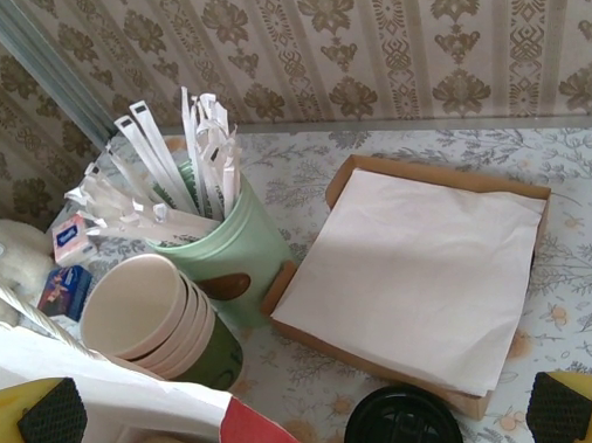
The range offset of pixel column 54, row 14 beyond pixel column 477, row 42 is 18.0 centimetres.
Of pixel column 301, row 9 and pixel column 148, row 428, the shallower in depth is pixel column 148, row 428.
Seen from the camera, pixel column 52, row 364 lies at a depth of 25.8 centimetres.
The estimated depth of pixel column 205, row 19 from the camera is 59.8 centimetres.
